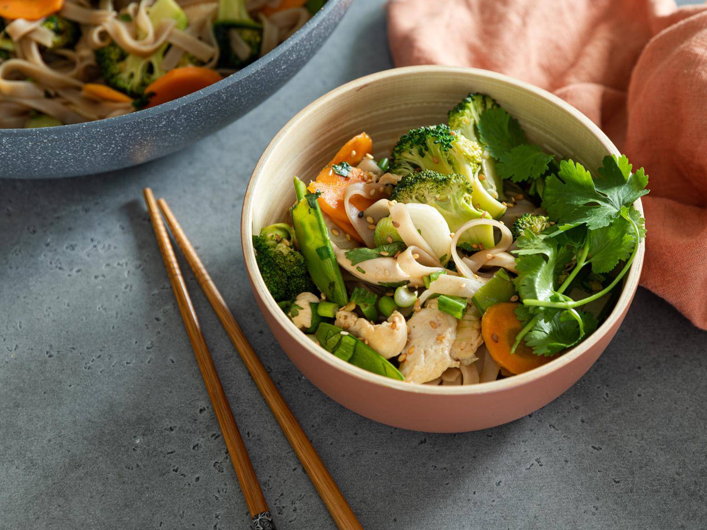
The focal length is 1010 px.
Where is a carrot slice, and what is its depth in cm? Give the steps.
Position in the image: (179, 84)
Opposite edges: (146, 94), (215, 72)
Size in the image = √((215 - 146)² + (94 - 72)²) = 72 px
Real size ≈ 3.2 cm
Distance = focal length · real size / size in the image = 1010 · 3.2 / 72 = 44.9 cm
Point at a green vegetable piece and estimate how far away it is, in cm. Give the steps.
Position in the image: (317, 244)
Opposite edges: (295, 177), (340, 305)
Size in the image = √((340 - 295)² + (305 - 177)²) = 136 px
Real size ≈ 5.1 cm
Distance = focal length · real size / size in the image = 1010 · 5.1 / 136 = 37.9 cm
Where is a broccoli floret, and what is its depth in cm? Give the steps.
Position in the image: (445, 160)
Opposite edges: (401, 136), (506, 207)
Size in the image = √((506 - 401)² + (207 - 136)²) = 127 px
Real size ≈ 5.0 cm
Distance = focal length · real size / size in the image = 1010 · 5.0 / 127 = 39.8 cm
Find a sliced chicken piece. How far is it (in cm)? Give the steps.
Position in the image: (429, 346)
Opposite edges: (417, 382), (438, 310)
Size in the image = √((438 - 417)² + (382 - 310)²) = 75 px
Real size ≈ 2.7 cm
Distance = focal length · real size / size in the image = 1010 · 2.7 / 75 = 36.4 cm
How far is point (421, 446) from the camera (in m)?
0.40
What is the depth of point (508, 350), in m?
0.37
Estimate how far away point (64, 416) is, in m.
0.40
